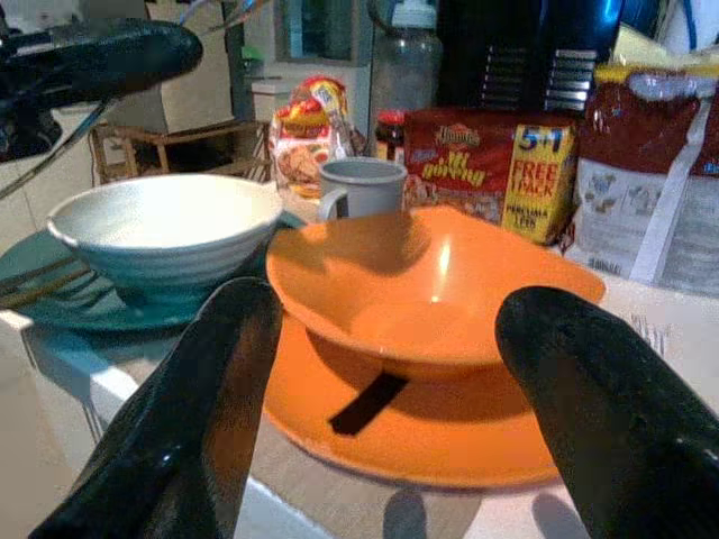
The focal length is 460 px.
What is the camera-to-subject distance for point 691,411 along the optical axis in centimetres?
6.0

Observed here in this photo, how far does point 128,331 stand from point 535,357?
295mm

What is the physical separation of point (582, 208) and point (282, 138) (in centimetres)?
36.6

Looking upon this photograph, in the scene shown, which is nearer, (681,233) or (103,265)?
(103,265)

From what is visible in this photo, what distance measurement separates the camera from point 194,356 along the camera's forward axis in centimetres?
7.0

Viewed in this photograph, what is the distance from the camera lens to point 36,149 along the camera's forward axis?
0.199 metres

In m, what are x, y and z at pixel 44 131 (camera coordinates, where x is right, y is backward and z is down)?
(-0.135, -0.195, -0.058)

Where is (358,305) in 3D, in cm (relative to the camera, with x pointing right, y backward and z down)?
(0.0, -32.7, 2.8)

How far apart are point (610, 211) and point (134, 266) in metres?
0.379

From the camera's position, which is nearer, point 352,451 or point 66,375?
point 352,451

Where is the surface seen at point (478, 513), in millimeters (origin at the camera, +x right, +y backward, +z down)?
(52, -200, 108)

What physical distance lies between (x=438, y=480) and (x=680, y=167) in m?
0.327

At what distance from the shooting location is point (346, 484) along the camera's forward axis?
21.0 centimetres

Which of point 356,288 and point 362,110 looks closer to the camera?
point 356,288

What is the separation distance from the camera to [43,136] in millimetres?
197

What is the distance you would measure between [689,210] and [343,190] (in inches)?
11.18

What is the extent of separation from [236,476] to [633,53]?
587mm

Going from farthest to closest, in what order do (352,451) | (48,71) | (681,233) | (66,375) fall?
(681,233) > (66,375) > (352,451) > (48,71)

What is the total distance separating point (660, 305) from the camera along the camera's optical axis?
36.9 cm

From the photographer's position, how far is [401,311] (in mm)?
328

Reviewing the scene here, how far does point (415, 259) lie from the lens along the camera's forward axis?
0.352 meters

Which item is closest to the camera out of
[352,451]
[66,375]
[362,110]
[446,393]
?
[352,451]

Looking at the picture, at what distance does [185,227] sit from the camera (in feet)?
1.321
